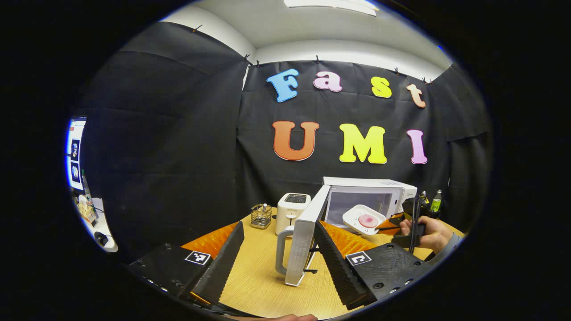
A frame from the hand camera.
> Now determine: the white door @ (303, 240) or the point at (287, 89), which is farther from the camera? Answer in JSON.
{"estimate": "point at (287, 89)"}
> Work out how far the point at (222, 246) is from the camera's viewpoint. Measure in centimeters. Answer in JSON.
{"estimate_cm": 9}
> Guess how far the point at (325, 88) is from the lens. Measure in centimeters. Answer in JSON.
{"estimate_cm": 89}
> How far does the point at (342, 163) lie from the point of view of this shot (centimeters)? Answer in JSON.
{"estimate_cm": 86}
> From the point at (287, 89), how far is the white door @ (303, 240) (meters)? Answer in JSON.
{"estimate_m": 1.07}
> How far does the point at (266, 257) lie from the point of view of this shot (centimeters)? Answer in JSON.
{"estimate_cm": 34}
